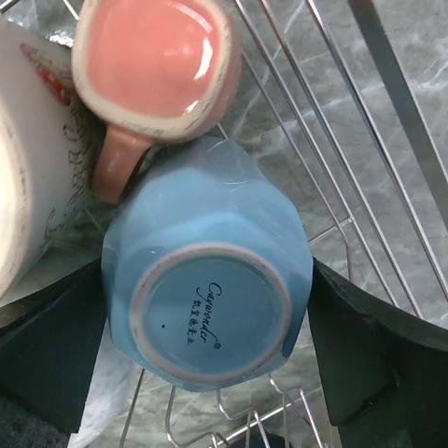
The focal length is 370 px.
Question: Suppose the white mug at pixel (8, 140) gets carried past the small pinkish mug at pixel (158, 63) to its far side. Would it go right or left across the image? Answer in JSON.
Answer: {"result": "right"}

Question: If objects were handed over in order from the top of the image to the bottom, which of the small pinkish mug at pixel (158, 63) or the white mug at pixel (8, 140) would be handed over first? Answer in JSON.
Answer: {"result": "the small pinkish mug"}

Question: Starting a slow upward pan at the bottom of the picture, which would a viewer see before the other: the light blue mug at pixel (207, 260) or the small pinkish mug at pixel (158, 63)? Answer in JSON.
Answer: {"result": "the light blue mug"}

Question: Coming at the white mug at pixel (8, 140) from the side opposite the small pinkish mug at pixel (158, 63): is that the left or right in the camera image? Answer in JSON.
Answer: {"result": "left"}

